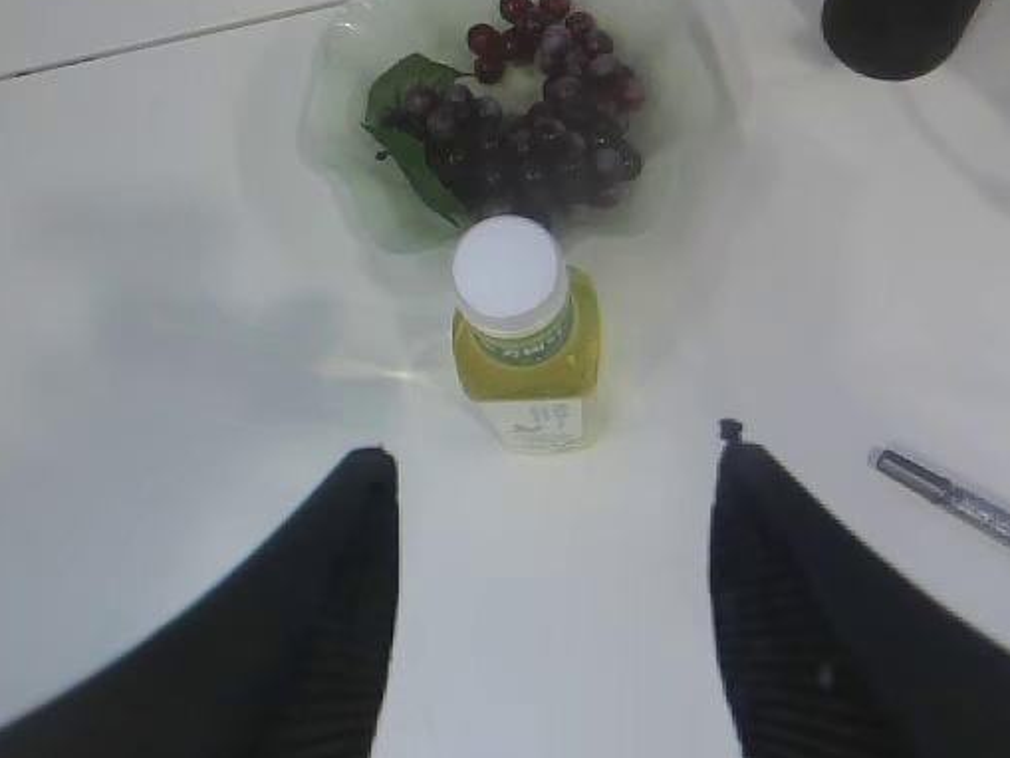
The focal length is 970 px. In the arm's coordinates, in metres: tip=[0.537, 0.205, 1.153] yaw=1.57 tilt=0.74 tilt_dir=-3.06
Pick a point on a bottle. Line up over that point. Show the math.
Bottle: at (526, 320)
Spot straight below the gripper: (598, 613)
Gap right in the picture ≈ -0.020 m
Gap up in the picture ≈ 0.087 m
Picture right, in the arm's axes = (cos(yaw), sin(yaw)) = (cos(1.57), sin(1.57)) = (0.001, 1.000)
Picture up, in the arm's axes = (-sin(yaw), cos(yaw)) = (-1.000, 0.001)
Move = gap right × picture right + gap up × picture up = -0.020 × (0.001, 1.000) + 0.087 × (-1.000, 0.001) = (-0.087, -0.020) m
Goal = tip + move = (0.537, 0.205) + (-0.087, -0.020) = (0.450, 0.185) m
Distance to move = √((-0.087)² + (-0.020)²) = 0.089 m
Lined up before moving (within 0.02 m)? 0.089 ≥ 0.02, so no
